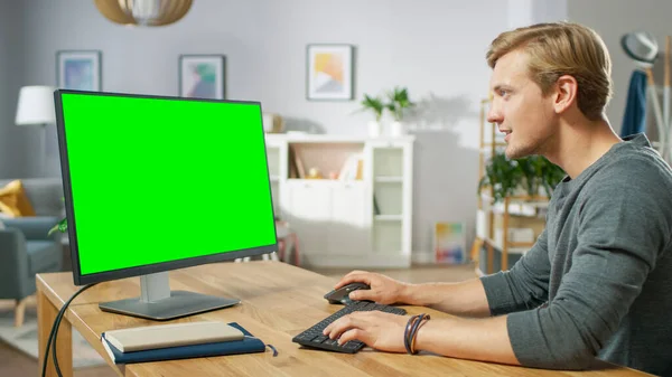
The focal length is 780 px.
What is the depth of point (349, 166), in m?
7.293
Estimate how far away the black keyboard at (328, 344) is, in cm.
131.5
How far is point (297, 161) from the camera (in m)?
7.402
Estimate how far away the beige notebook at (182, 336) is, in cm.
129.9
